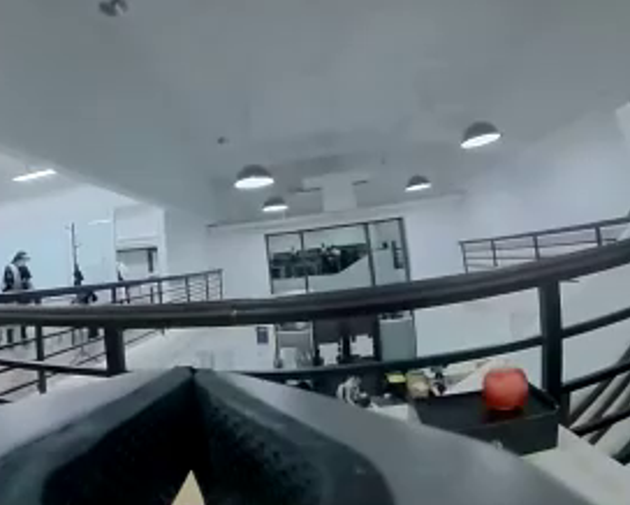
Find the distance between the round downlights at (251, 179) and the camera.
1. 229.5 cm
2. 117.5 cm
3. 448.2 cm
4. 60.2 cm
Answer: 3
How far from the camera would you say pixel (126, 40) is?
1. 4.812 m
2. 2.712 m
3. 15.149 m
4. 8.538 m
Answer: 2
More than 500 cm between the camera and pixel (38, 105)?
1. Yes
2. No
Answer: 2
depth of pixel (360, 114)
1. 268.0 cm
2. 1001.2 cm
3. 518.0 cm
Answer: 3
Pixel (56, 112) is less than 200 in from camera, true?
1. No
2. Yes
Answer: 2
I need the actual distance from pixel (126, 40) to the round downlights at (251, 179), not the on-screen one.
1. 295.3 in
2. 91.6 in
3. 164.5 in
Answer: 2
